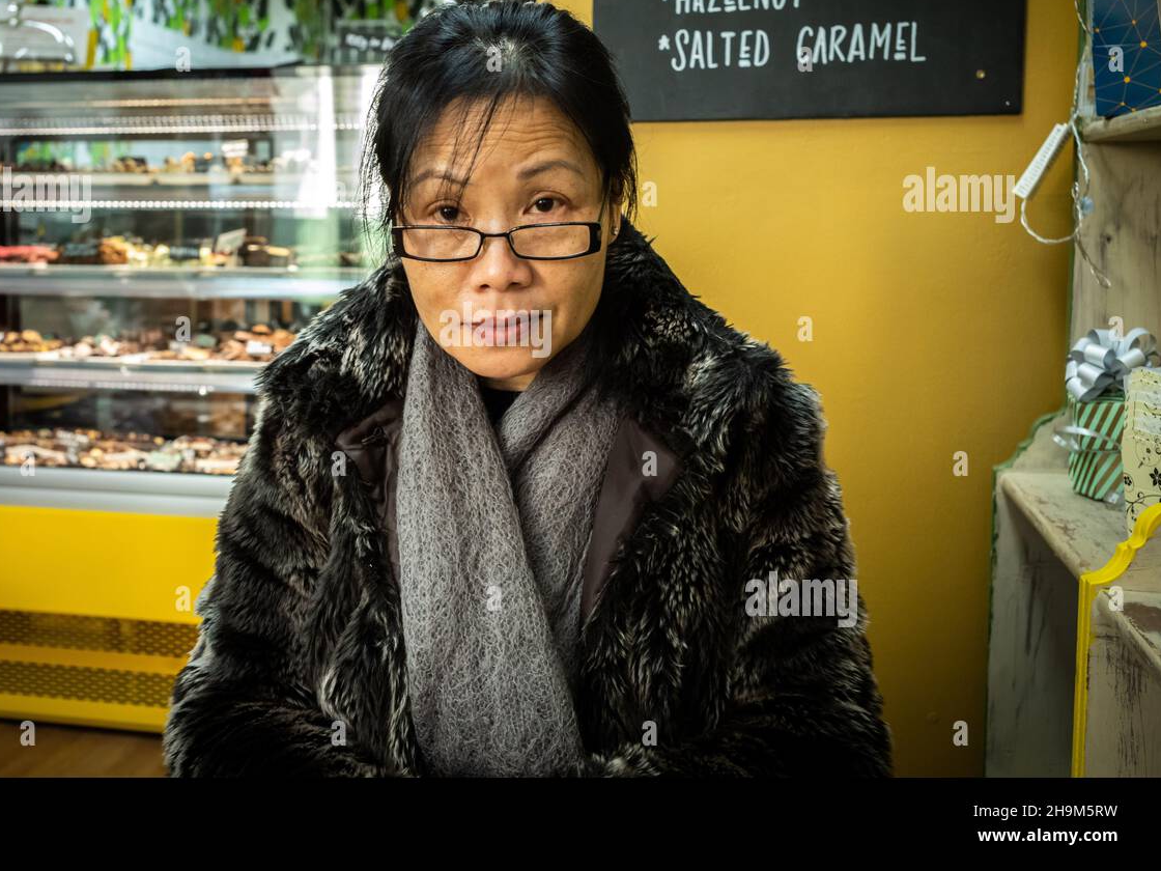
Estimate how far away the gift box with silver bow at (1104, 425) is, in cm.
167.9
